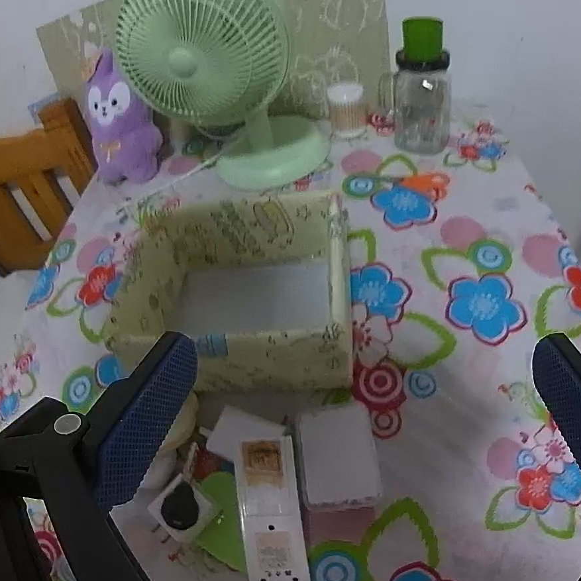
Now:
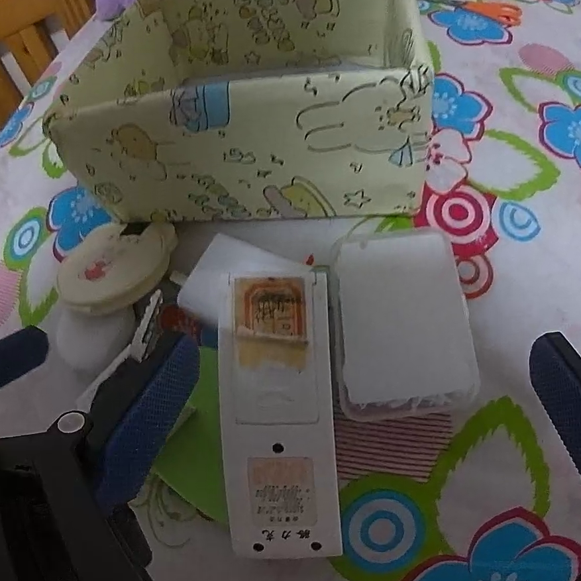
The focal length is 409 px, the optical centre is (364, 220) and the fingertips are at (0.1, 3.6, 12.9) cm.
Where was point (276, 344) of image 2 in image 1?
[266, 475]
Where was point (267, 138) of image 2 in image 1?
[250, 360]
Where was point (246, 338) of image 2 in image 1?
[250, 472]
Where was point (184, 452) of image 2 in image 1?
[217, 531]
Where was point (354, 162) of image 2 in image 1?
[305, 367]
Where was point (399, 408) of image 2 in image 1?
[340, 505]
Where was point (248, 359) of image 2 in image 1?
[252, 482]
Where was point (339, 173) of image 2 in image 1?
[297, 373]
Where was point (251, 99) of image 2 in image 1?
[238, 345]
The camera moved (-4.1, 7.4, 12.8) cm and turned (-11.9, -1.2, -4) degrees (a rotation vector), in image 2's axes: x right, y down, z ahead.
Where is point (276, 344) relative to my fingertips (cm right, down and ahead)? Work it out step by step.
Same point in image 1: (266, 475)
Lens distortion: too large to triangulate
Depth ≈ 14.9 cm
Right of the camera ≈ -3.4 cm
Down from the camera ≈ 4.7 cm
From the fingertips = (right, down, depth) − fingertips = (-3.4, 4.7, 14.9) − (0.1, 3.6, 12.9) = (-3.5, 1.1, 2.0) cm
Would the fingertips close on that exact spot? no
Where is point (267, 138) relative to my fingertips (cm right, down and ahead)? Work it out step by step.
Same point in image 1: (250, 360)
Lens distortion: too large to triangulate
Depth ≈ 17.3 cm
Right of the camera ≈ -4.2 cm
Down from the camera ≈ -3.6 cm
From the fingertips = (right, down, depth) − fingertips = (-4.2, -3.6, 17.3) − (0.1, 3.6, 12.9) = (-4.3, -7.2, 4.4) cm
Would the fingertips close on that exact spot? no
